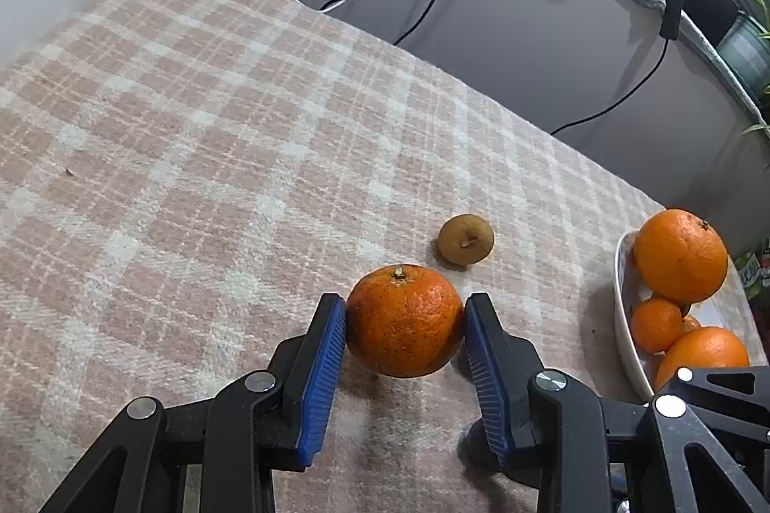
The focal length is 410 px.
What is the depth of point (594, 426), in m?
0.063
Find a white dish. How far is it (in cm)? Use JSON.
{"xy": [631, 290], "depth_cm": 25.2}
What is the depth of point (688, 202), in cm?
63.9
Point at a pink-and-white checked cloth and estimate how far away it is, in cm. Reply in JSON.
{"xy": [148, 204], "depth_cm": 13.6}
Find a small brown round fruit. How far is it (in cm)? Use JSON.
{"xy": [466, 236], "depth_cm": 19.1}
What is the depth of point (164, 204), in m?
0.140
